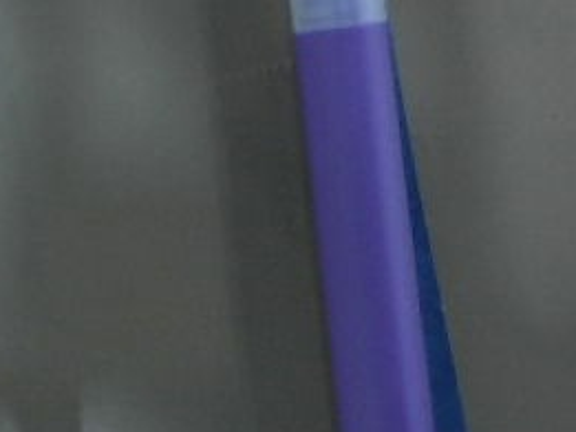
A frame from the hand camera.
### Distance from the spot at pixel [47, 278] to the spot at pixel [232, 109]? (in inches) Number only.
1.6

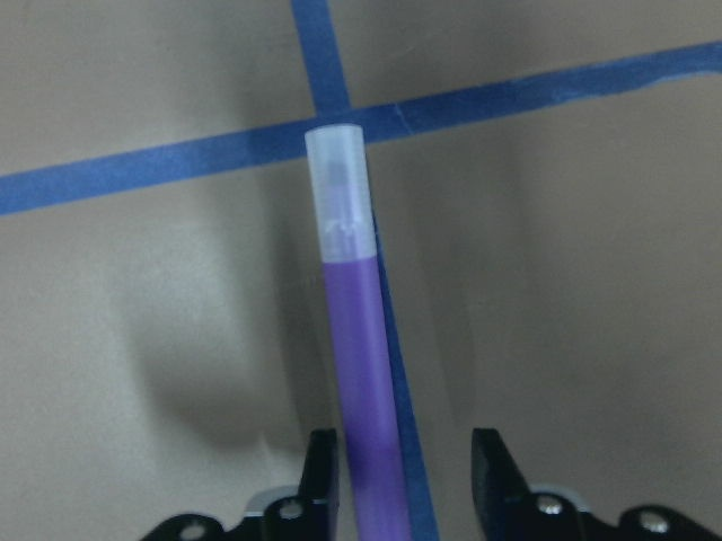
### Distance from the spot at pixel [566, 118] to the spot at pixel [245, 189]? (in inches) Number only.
3.9

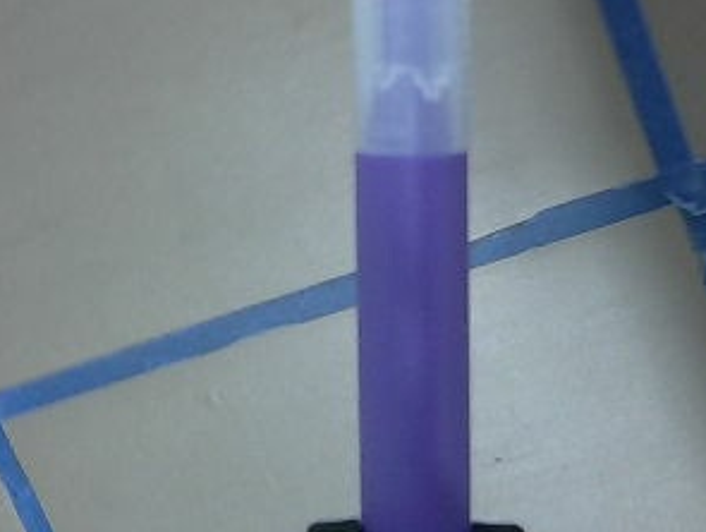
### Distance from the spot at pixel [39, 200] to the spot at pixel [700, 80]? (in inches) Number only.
7.9

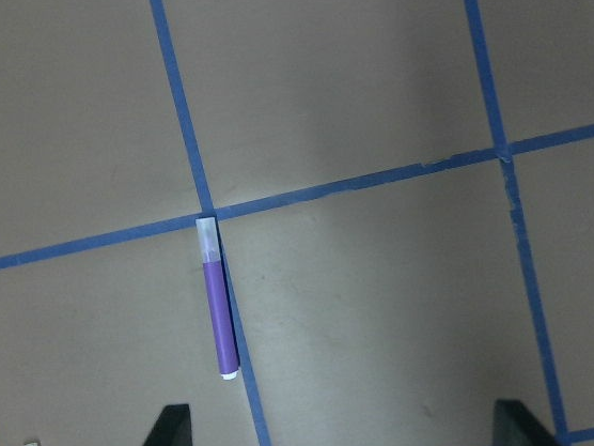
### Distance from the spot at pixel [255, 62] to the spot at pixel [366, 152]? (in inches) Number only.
4.5

